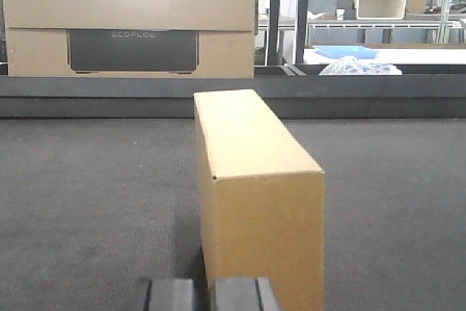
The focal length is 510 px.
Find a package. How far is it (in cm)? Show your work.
Pixel: (82, 17)
Edges: (4, 14), (256, 18)
Span in pixels = √((256 - 4)² + (18 - 14)²) = 252 px
Real span ≈ 47.6 cm
Distance from the camera = focal length · real span / span in pixels = 510 · 47.6 / 252 = 96.3 cm
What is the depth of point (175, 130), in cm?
91.5
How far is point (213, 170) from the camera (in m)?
0.251
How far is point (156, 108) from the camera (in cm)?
100.4
